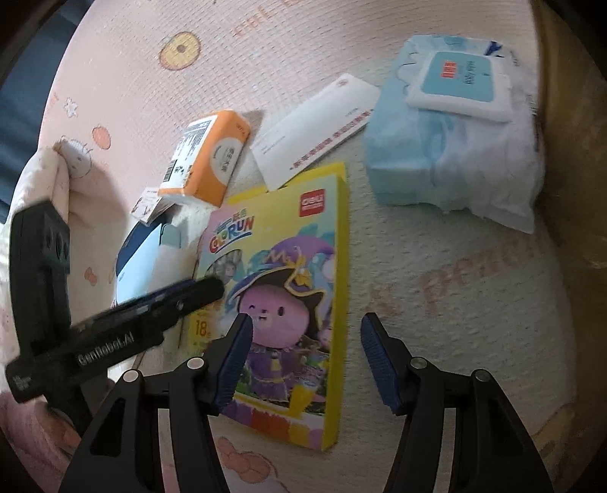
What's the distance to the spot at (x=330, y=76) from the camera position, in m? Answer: Roughly 0.21 meters from the viewpoint.
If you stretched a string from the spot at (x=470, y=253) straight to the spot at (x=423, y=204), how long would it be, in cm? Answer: That's roughly 4 centimeters.
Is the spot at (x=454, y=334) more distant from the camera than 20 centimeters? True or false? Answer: False.
